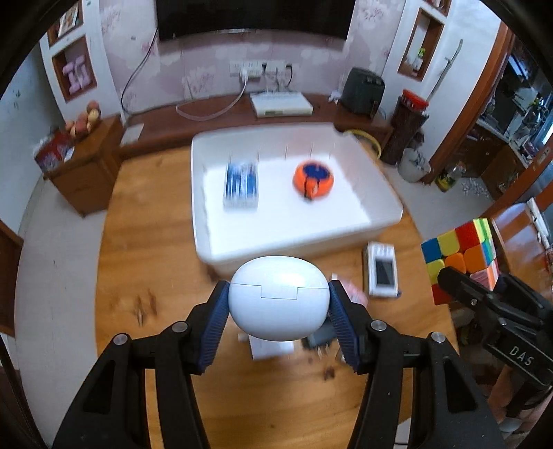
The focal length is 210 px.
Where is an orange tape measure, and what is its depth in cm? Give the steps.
Pixel: (313, 179)
Edges: (295, 170), (330, 190)
Apparent size = sqrt((330 - 295)^2 + (190 - 170)^2) = 40 px
True size: about 7.3 cm
Distance from the camera = focal length * true size / apparent size = 210 * 7.3 / 40 = 38.3 cm
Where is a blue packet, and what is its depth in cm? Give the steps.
Pixel: (241, 183)
Edges: (225, 184), (257, 185)
Apparent size = sqrt((257 - 225)^2 + (185 - 184)^2) = 32 px
True size: about 5.4 cm
Distance from the camera = focal length * true size / apparent size = 210 * 5.4 / 32 = 35.4 cm
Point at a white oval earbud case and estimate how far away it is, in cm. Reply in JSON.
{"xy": [278, 298], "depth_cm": 9.4}
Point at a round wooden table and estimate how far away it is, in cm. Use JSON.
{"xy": [145, 276], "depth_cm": 28.8}
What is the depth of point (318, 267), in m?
0.330
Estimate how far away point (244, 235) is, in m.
0.341
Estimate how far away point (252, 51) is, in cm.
89.6
